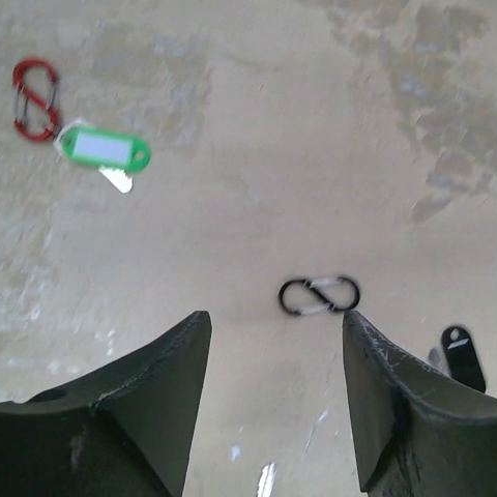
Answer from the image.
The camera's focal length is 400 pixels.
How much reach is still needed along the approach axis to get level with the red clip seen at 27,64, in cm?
Looks like 16.1 cm.
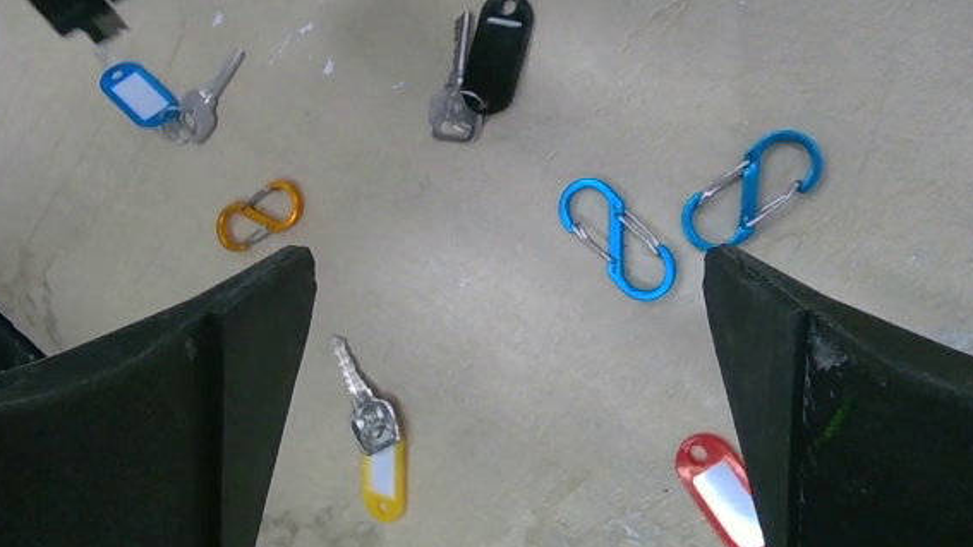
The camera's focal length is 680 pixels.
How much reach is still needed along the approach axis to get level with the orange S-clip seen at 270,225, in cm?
Looks like 10.0 cm.
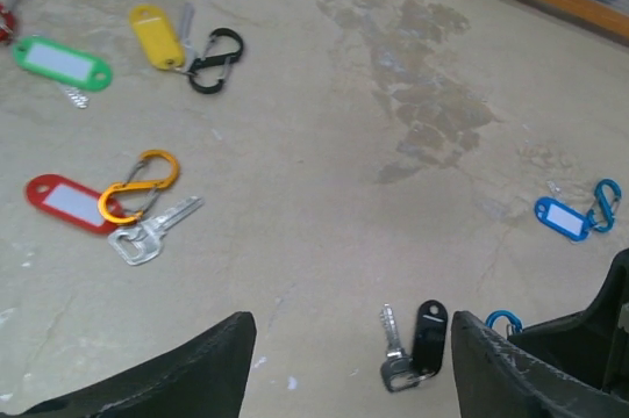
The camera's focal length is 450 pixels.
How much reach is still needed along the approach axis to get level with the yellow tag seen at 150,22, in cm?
Looks like 21.2 cm.
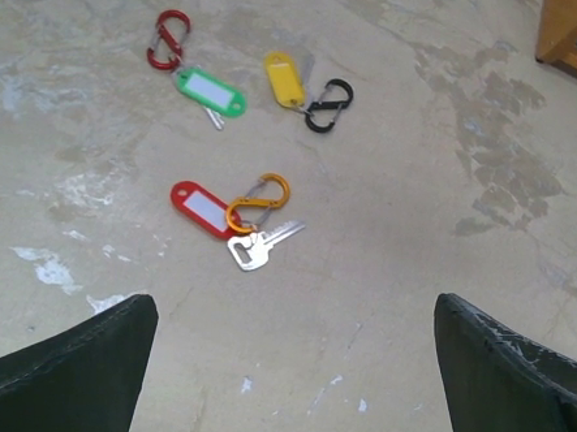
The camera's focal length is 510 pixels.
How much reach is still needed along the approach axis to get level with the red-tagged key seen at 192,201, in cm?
Looks like 14.0 cm.
